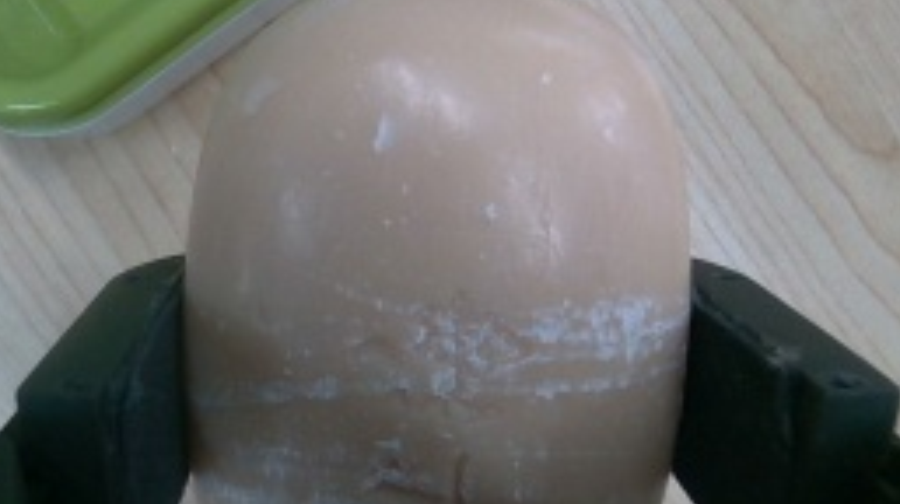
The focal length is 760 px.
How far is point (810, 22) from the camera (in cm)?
16.3
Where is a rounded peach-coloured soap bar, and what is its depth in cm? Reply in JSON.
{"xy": [439, 257], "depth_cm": 7.4}
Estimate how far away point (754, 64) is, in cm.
16.4
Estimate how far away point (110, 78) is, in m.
0.13
